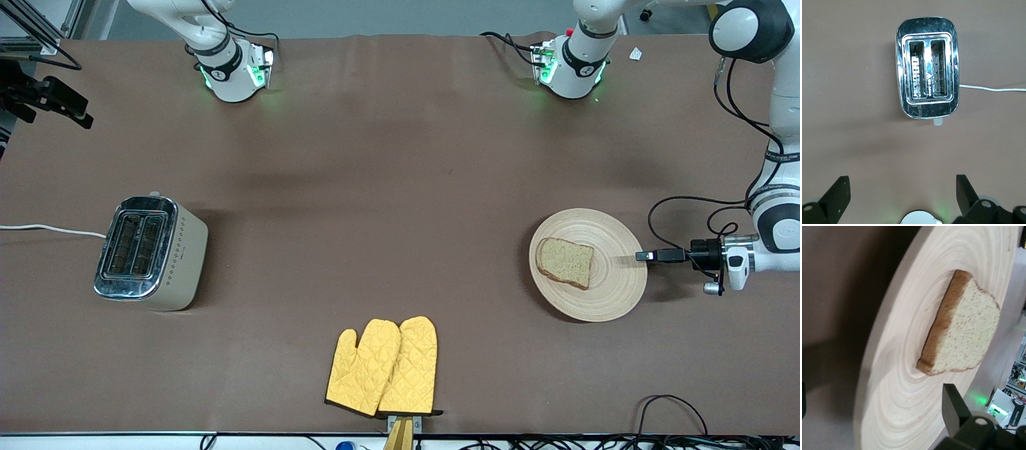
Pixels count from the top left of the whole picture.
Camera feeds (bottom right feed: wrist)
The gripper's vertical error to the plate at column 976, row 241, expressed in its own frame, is 13 cm up.
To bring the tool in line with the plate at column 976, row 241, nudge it right.
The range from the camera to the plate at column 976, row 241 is 25 cm.
